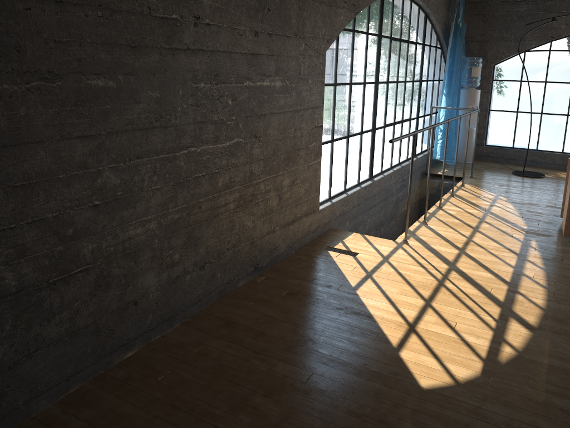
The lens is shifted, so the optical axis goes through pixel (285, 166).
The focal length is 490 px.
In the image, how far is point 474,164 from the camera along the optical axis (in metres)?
6.91

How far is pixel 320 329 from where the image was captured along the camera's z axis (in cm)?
243

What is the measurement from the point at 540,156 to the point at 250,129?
5.48 meters

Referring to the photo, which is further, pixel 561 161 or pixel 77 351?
pixel 561 161

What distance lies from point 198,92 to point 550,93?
68.9 ft

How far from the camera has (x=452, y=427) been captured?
70.3 inches

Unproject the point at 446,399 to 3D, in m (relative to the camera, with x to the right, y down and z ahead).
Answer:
(0.64, 0.92, 1.94)

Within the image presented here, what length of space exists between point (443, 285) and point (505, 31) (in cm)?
504

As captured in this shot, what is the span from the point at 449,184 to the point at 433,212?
1.70 meters

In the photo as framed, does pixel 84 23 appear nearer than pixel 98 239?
Yes

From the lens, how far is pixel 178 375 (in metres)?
2.04

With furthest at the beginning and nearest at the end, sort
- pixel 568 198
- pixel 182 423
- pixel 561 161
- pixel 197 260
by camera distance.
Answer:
pixel 561 161 → pixel 568 198 → pixel 197 260 → pixel 182 423

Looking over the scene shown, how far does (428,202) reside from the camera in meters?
6.29

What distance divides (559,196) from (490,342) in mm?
3489

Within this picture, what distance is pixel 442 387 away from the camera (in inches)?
79.2

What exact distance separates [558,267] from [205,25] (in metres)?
2.76

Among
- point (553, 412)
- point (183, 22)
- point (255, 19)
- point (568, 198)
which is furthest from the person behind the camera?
point (568, 198)

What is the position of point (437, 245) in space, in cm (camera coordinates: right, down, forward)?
(113, 59, 365)

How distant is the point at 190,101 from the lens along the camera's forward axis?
2309 mm

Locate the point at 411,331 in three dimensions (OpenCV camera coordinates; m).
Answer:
(0.62, 0.82, 2.43)

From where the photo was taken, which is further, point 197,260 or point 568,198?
point 568,198

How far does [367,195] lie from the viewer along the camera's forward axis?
4.61m

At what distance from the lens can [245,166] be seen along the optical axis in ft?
9.13
